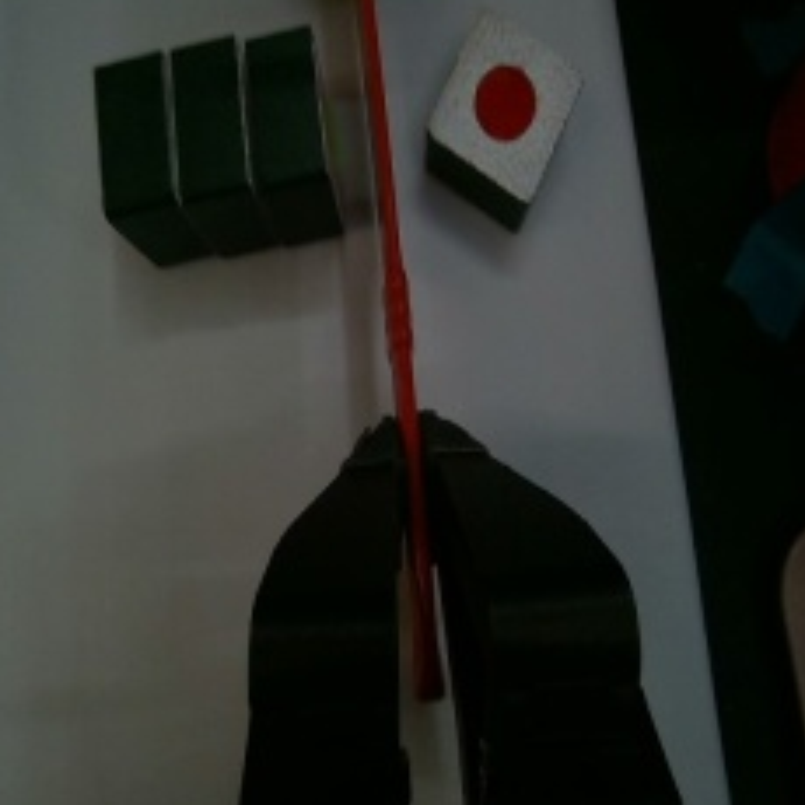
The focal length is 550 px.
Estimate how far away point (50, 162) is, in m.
0.204
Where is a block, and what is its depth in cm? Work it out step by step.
Position in the image: (495, 127)
Edges: (443, 91), (553, 146)
Apparent size = sqrt((553 - 443)^2 + (146 - 91)^2) = 123 px
Actual size: about 3.7 cm
Depth = focal length * actual size / apparent size = 550 * 3.7 / 123 = 16.5 cm
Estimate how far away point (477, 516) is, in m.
0.090
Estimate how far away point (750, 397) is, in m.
0.179
